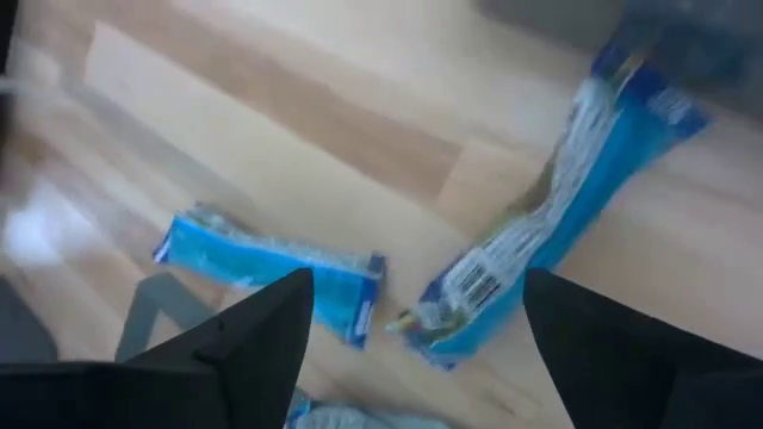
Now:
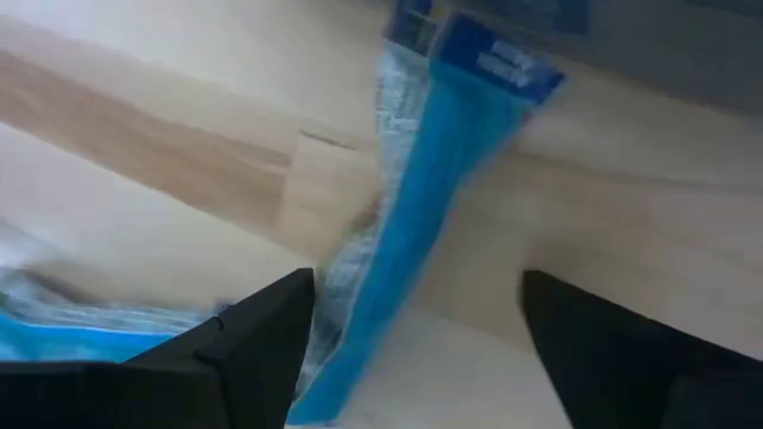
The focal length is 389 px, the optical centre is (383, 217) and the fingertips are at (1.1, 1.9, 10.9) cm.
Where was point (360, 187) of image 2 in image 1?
[514, 181]
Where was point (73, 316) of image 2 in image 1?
[257, 242]
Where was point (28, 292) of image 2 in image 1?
[220, 221]
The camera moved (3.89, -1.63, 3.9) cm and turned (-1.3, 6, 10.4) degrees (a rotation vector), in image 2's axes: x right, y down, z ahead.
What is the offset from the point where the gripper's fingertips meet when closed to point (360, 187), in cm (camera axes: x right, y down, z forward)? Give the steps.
Match in image 1: (514, 181)
Lens distortion: small
Without the rotation = (514, 181) rotated by (1.3, -6, -10.4) degrees = (461, 154)
Parallax in x = 461 - 360 = 101 px
Pixels from centre = 461 - 383 = 78 px
Depth = (focal length × move right - pixels from centre × move ahead) / parallax = (389 × 3.89 - 78 × 3.9) / 101 = (1513.21 - 304.2) / 101 = 1209.01 / 101 = 12.0 cm
Right of the camera = (x - centre x) × depth / focal length = (360 - 383) × 12.0 / 389 = -0.7 cm
Down from the camera = (y - centre y) × depth / focal length = (187 - 217) × 12.0 / 389 = -0.9 cm
From the fingertips = (right, down, depth) - fingertips = (-0.7, -0.9, 12.0) - (1.1, 1.9, 10.9) = (-1.8, -2.8, 1.1) cm
Is that point where the fingertips would close? no
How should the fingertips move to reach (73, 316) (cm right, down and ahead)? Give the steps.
Match in image 1: (257, 242)
Lens distortion: small
Without the rotation = (257, 242) rotated by (1.3, -6, -10.4) degrees = (217, 261)
Parallax in x = 217 - 73 = 144 px
Pixels from centre = 217 - 383 = -166 px
Depth = (focal length × move right - pixels from centre × move ahead) / parallax = (389 × 3.89 - (-166) × 3.9) / 144 = (1513.21 - (-647.4)) / 144 = 2160.61 / 144 = 15.0 cm
Right of the camera ≈ -12.1 cm
Down from the camera ≈ 3.9 cm
From the fingertips = (right, down, depth) - fingertips = (-12.1, 3.9, 15.0) - (1.1, 1.9, 10.9) = (-13.2, 2.0, 4.1) cm
Is that point where the fingertips would close? no
